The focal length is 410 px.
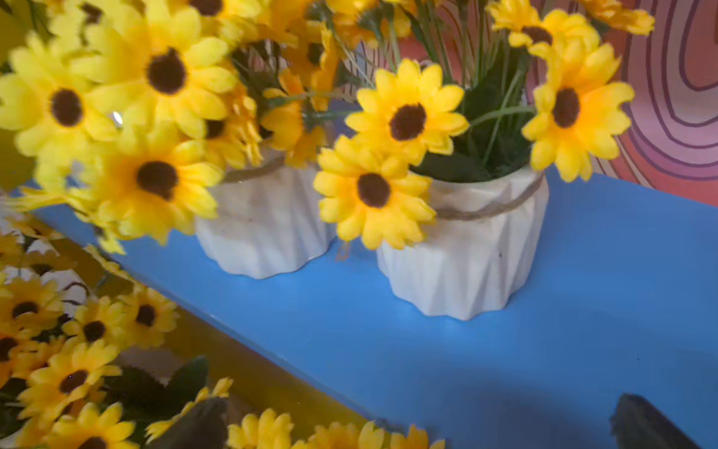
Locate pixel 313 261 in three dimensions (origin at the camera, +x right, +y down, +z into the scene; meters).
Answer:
(-0.025, 0.019, 0.255)

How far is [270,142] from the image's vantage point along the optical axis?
0.165 metres

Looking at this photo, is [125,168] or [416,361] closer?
[125,168]

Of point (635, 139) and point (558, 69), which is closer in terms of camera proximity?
point (558, 69)

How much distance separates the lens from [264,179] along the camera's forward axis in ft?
0.676

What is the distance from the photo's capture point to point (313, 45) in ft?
0.540

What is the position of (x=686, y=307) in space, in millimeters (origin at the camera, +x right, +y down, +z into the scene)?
(174, 42, 195)

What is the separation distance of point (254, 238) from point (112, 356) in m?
0.085

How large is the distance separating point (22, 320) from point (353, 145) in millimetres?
246

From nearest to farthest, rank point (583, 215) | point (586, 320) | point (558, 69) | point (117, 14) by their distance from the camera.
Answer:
point (558, 69), point (117, 14), point (586, 320), point (583, 215)

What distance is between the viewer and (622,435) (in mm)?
89

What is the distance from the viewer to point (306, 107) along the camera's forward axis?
165 mm

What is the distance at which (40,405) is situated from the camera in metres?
0.215

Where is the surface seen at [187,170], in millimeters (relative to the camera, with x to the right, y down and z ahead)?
(-55, -18, 145)

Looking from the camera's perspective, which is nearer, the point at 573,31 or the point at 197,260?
the point at 573,31

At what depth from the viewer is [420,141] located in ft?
0.418

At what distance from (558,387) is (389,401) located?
0.078 meters

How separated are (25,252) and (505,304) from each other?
0.311 metres

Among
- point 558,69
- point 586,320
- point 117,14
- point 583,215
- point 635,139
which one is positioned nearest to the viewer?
point 558,69

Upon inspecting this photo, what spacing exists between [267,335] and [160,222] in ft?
0.320

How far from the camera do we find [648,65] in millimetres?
359

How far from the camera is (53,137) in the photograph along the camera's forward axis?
0.148m

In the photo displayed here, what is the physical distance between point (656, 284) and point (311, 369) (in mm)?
189
